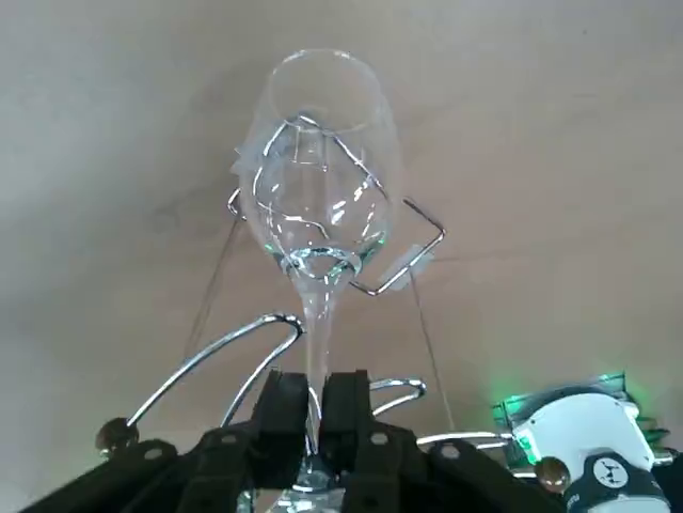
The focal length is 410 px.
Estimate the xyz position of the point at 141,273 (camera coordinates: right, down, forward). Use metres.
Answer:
(-0.228, 0.014, 0.460)

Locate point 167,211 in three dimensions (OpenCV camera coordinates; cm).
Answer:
(-17.8, -5.0, 41.3)

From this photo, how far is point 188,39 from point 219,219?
166mm

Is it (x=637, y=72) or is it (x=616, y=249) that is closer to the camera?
(x=637, y=72)

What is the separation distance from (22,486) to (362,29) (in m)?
0.967

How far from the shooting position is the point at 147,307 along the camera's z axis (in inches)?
19.40

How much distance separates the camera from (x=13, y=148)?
1.209ft

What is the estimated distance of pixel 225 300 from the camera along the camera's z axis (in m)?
0.490

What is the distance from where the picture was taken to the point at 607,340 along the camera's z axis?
55.5cm

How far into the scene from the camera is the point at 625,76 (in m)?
0.345

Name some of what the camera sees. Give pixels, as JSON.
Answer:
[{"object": "goblet", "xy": [321, 181]}]

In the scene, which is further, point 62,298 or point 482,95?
point 62,298

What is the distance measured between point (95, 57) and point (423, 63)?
26.3 centimetres

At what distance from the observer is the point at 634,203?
0.423 m

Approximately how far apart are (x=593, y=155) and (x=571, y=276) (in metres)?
0.153

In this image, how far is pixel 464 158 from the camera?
15.27 inches

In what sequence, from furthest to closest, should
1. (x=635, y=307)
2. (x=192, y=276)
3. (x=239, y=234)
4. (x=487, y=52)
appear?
(x=635, y=307) → (x=192, y=276) → (x=239, y=234) → (x=487, y=52)

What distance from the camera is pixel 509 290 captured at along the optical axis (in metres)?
0.493
